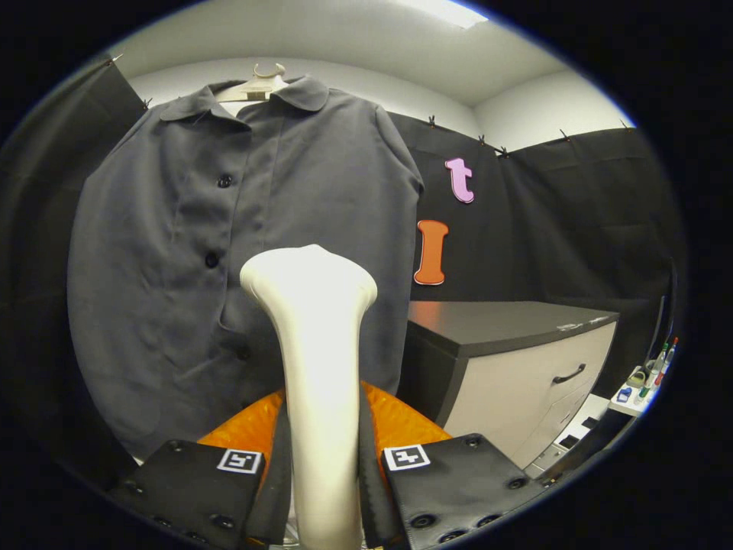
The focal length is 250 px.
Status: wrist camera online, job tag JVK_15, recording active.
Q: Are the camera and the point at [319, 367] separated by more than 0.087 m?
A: yes
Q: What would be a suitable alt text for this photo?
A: A gripper holds a smooth white object in a curtained room.
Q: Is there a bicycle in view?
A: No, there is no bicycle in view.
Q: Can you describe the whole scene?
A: A gripper with orange and black parts holds a pale, flared object in front of a dark grey shirt on a hanger. Black curtains line the walls, with decorative letters fixed to them. A cabinet with a dark top stands to the right, near a table with small items.
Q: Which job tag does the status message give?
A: JVK_15
